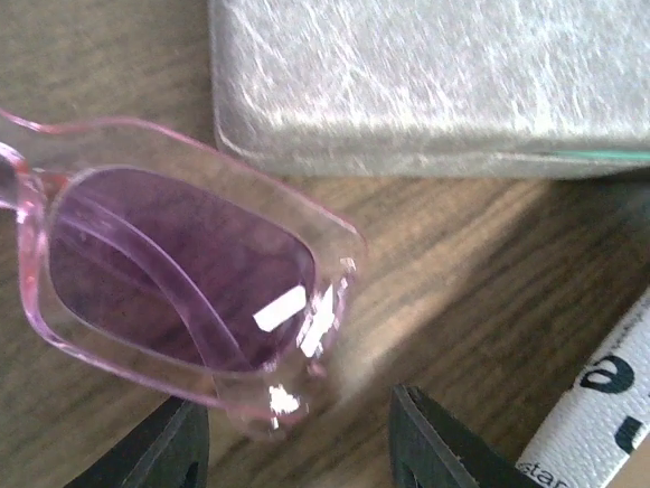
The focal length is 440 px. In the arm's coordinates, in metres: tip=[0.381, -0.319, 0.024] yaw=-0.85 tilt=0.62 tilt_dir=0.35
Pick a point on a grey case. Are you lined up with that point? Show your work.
Grey case: pixel (342, 77)
Where the gripper would land if it went straight down: (286, 403)
Offset right in the picture ≈ 0.002 m
Offset up in the picture ≈ 0.065 m
Picture right, in the arm's axes = (cos(yaw), sin(yaw)) = (cos(-0.85), sin(-0.85)) = (0.660, -0.751)
Picture up, in the arm's axes = (-sin(yaw), cos(yaw)) = (0.751, 0.660)
Move = offset right × picture right + offset up × picture up = 0.002 × (0.660, -0.751) + 0.065 × (0.751, 0.660) = (0.050, 0.041) m
Target = tip + move = (0.381, -0.319) + (0.050, 0.041) = (0.431, -0.278) m
Length of the move = √(0.050² + 0.041²) = 0.065 m
Lined up (within 0.02 m)? 0.065 ≥ 0.02, so no
